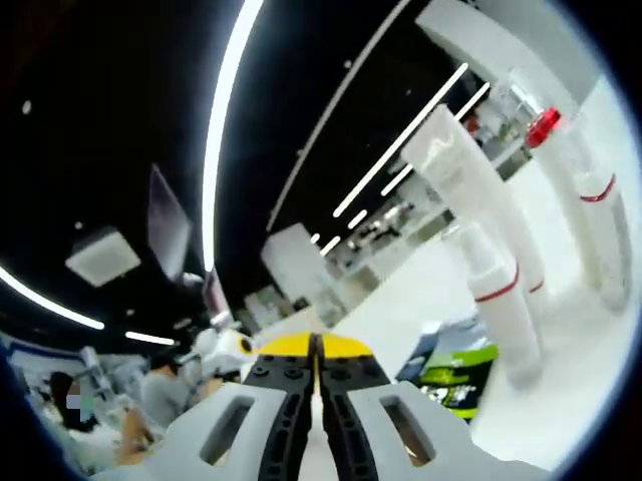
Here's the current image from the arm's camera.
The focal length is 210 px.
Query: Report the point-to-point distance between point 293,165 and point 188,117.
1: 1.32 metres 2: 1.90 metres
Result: 2
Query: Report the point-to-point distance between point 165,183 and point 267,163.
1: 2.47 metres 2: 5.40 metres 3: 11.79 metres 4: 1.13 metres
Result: 1
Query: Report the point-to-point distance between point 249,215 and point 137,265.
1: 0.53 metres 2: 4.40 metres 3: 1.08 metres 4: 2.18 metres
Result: 4
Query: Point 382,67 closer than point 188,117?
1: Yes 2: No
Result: 2
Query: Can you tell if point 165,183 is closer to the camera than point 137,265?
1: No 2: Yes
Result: 2
